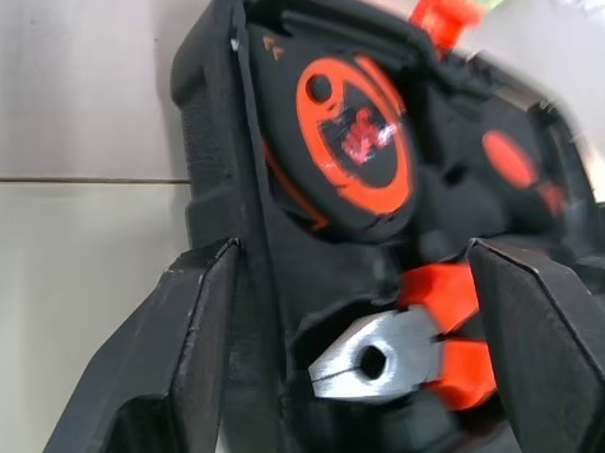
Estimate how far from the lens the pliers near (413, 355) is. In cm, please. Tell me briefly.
Close to 12.7 cm.
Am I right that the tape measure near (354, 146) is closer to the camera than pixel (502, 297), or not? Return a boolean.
False
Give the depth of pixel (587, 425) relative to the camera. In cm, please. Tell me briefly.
Estimated at 6.1 cm.
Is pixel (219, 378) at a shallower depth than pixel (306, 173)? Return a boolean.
True
